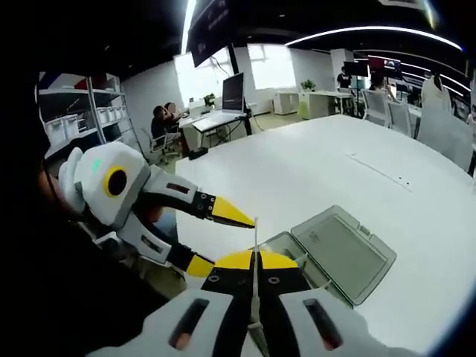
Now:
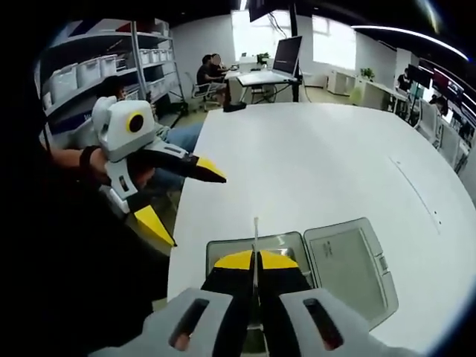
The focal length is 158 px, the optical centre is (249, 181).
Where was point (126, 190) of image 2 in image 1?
moved
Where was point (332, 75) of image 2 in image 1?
[276, 98]
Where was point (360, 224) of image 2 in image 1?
[333, 211]
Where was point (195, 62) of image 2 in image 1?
[148, 116]
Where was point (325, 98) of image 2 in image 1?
[275, 122]
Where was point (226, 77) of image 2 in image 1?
[180, 126]
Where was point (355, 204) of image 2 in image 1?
[325, 199]
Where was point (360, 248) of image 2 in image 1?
[340, 227]
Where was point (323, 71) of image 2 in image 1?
[267, 97]
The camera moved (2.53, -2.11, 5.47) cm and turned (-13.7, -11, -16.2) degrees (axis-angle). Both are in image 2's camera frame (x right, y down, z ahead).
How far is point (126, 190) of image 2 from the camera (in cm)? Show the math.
Match in image 1: it moved, so can't triangulate
Depth by eye ≈ 13.0 cm
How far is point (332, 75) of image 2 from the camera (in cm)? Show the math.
Match in image 1: (276, 98)
Lens distortion: too large to triangulate
Depth by eye ≈ 330.4 cm
